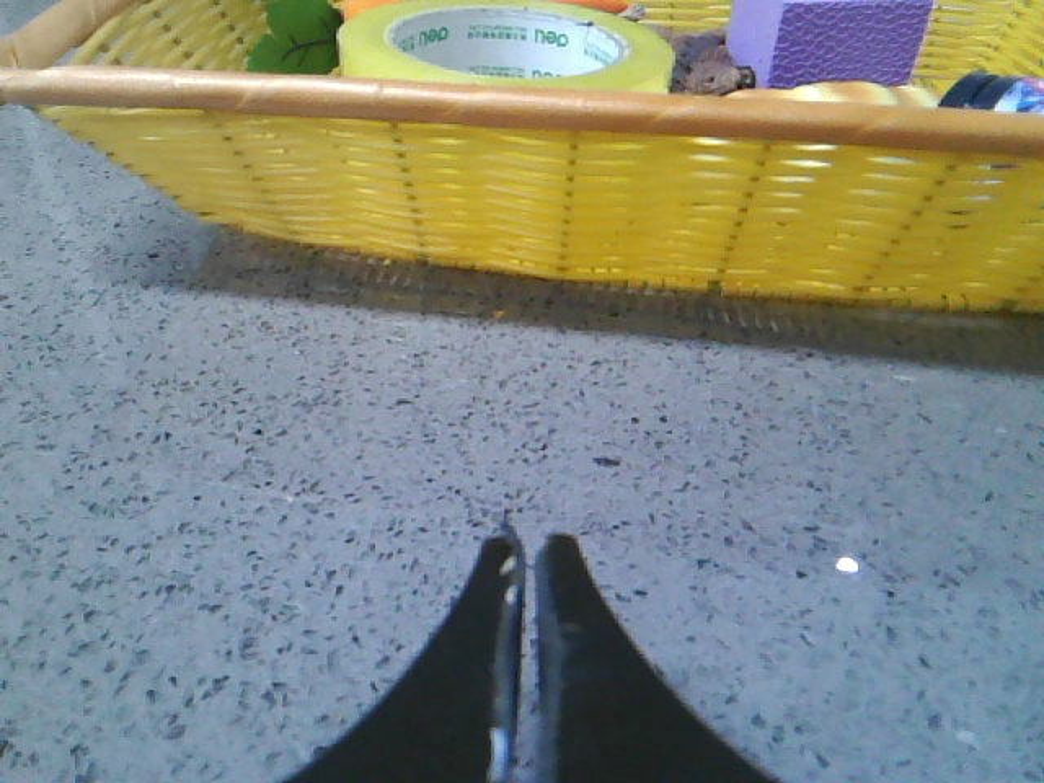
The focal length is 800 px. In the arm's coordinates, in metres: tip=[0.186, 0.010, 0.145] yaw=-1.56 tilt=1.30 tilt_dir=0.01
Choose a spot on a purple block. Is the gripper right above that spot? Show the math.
Purple block: at (829, 35)
Going straight down, the gripper lands at: (532, 729)
Offset right in the image ~ 0.121 m
Offset up in the image ~ 0.251 m
Image right, in the arm's axes = (cos(yaw), sin(yaw)) = (cos(-1.56), sin(-1.56)) = (0.011, -1.000)
Image up, in the arm's axes = (-sin(yaw), cos(yaw)) = (1.000, 0.011)
Move = offset right * image right + offset up * image up = 0.121 * (0.011, -1.000) + 0.251 * (1.000, 0.011) = (0.252, -0.118) m
New position = tip + move = (0.186, 0.010) + (0.252, -0.118) = (0.438, -0.108) m
Length of the move = sqrt(0.252**2 + (-0.118)**2) = 0.278 m
Lined up (within 0.02 m)? 0.278 >= 0.02, so no
